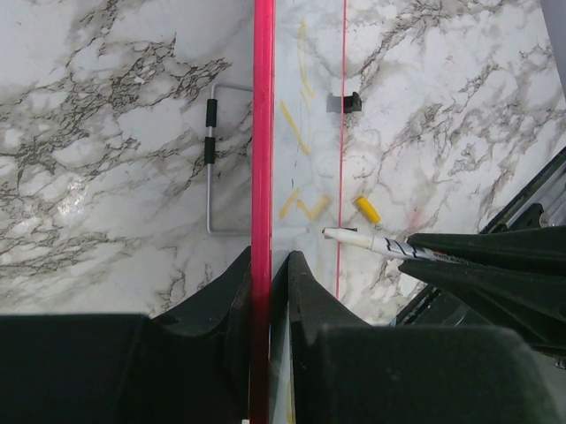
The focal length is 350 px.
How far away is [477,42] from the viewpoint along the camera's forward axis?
511mm

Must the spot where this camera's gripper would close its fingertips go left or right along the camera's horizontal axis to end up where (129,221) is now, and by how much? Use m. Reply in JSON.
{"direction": "left", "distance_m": 0.137}

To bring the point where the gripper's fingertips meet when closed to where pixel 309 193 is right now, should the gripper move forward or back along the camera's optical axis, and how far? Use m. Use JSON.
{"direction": "forward", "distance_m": 0.040}

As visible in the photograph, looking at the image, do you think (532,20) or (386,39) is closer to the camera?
(386,39)

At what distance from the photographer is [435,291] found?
1.670 feet

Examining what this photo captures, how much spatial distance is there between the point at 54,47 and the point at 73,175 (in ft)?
0.348

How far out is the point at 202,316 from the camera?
0.257 feet

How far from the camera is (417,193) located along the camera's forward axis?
47.6cm

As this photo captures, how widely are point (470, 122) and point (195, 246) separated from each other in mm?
439

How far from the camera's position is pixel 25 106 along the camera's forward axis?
10.93 inches

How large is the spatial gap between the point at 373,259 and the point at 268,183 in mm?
370

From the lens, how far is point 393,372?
0.032 metres

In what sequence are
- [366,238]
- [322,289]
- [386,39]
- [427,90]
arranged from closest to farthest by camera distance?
1. [322,289]
2. [366,238]
3. [386,39]
4. [427,90]

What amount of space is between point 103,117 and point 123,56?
0.188 ft

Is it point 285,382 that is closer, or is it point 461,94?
point 285,382

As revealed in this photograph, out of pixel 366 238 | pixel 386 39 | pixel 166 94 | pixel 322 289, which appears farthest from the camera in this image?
pixel 386 39

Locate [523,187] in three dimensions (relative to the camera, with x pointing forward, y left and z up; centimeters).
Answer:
(58.4, -40.5, 4.9)

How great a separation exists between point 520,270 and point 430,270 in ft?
0.135

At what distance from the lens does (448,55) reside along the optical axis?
48.7cm

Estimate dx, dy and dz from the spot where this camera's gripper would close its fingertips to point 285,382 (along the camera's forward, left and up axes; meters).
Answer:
(-0.033, -0.006, -0.037)

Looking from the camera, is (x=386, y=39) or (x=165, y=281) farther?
(x=386, y=39)

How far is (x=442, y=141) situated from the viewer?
0.491 metres

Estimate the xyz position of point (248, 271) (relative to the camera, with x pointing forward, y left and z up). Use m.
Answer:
(0.114, 0.012, -0.018)

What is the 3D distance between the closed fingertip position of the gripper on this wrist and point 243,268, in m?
0.032

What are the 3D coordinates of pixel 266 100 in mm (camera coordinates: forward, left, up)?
(103, 6, 35)

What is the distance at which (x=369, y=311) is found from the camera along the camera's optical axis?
451 mm

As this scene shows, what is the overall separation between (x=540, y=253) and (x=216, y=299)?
14.9cm
